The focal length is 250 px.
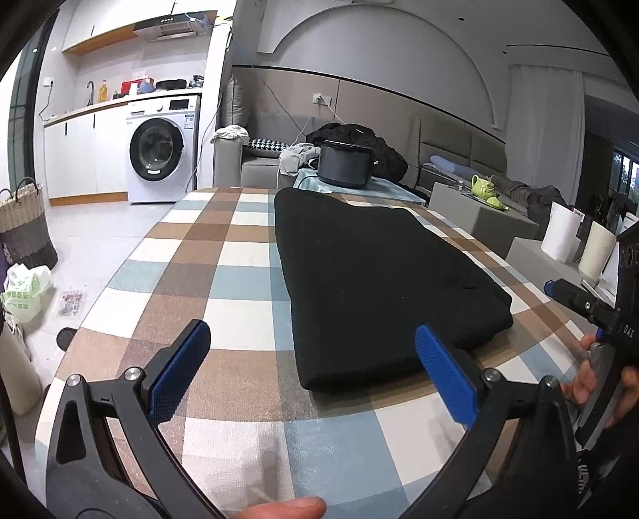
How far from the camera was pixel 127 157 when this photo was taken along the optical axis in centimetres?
156.0

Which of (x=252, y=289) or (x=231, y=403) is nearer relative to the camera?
(x=231, y=403)

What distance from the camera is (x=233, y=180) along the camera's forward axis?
65.95 inches

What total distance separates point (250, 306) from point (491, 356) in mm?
282

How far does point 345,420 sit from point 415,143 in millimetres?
3071

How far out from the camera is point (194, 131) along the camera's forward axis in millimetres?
1639

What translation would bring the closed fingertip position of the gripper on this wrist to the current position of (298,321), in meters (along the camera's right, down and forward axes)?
(-0.011, 0.026, 0.074)

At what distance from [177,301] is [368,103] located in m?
2.75

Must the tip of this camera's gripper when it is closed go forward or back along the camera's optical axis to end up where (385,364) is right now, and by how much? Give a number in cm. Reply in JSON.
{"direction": "forward", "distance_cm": 3.7}

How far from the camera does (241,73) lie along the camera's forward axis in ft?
6.12

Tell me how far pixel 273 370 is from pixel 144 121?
2.19m

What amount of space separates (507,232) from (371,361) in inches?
41.08

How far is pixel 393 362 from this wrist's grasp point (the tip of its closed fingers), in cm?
9.1

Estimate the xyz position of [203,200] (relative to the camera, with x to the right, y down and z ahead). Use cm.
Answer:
(-25.7, -12.0, 53.2)

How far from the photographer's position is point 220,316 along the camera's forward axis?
230 millimetres

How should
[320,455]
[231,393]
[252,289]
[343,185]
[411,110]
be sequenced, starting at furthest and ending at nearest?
[411,110]
[343,185]
[252,289]
[231,393]
[320,455]

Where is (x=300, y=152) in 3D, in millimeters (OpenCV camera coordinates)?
(-77, -706, 1657)

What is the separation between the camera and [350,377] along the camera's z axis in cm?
15.8

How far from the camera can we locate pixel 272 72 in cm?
193.6

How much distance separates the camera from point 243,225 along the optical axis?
435 millimetres

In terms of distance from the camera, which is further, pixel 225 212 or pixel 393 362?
pixel 225 212

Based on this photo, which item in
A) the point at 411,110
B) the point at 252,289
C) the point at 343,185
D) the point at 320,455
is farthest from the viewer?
the point at 411,110

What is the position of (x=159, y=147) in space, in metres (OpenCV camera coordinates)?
(-1.274, -0.864, 1.626)

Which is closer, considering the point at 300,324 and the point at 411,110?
the point at 300,324

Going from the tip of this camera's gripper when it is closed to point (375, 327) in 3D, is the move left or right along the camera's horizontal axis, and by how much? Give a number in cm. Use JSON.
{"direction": "right", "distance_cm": 5.6}

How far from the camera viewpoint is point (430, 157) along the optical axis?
8.639 ft

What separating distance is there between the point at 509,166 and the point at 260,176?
13.221 feet
